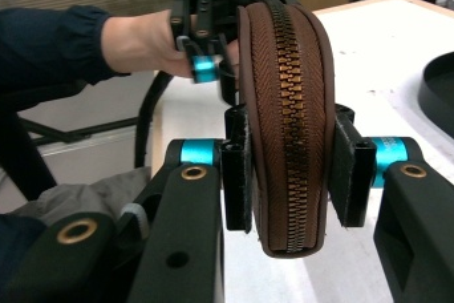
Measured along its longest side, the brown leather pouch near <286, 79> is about 9 centimetres.
